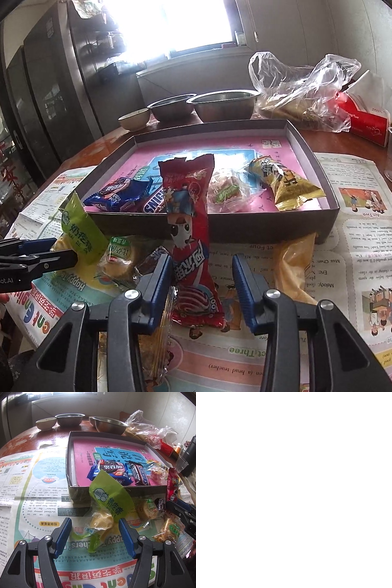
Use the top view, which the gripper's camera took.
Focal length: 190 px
What is the depth value of the blue Oreo pack at [121, 192]?
19.1 cm
Give me the range from the camera to the long red snack packet at [190, 229].
10.6 cm
What is the distance between the camera and the yellow packet at [289, 184]?
12.8 cm
I need to know if the yellow wrapper at [292, 265] is closer than 5.7 cm to the camera.
no
